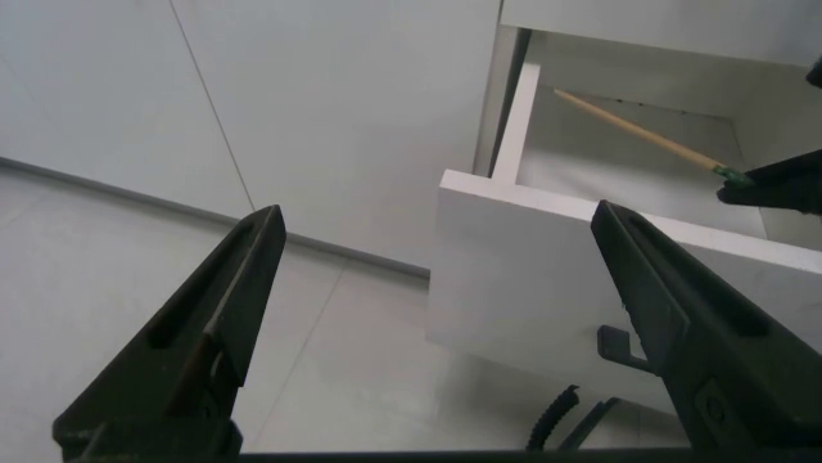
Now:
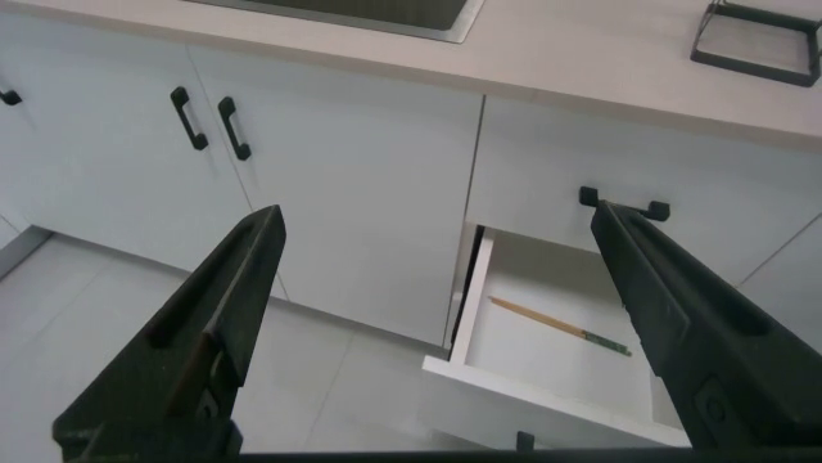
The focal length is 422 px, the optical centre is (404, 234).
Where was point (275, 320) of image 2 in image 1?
hidden
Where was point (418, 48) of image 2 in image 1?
out of view
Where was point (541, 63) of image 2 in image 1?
out of view
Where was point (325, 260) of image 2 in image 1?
[299, 141]
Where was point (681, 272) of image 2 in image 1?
on the gripper
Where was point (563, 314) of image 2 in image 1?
[634, 197]
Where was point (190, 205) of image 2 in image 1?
[117, 66]
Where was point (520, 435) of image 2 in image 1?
[605, 333]
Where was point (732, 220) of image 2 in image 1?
out of view
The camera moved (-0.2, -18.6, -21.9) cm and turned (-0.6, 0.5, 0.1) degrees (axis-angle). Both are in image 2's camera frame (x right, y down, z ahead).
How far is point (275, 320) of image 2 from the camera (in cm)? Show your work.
Match in image 1: hidden, so can't triangulate
Estimated depth ≈ 108.2 cm
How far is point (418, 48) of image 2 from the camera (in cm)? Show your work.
Match in image 1: out of view, so can't triangulate
Estimated depth ≈ 47.1 cm
